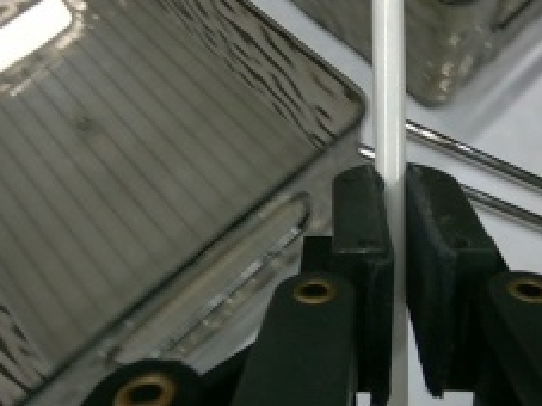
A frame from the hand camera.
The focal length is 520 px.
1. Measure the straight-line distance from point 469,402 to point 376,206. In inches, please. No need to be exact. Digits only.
6
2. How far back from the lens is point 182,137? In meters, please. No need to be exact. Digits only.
0.27
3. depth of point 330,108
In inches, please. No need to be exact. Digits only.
8
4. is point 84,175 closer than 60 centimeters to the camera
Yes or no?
Yes.
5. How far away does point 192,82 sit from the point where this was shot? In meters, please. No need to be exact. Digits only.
0.28
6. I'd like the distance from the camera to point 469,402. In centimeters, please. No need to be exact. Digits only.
20
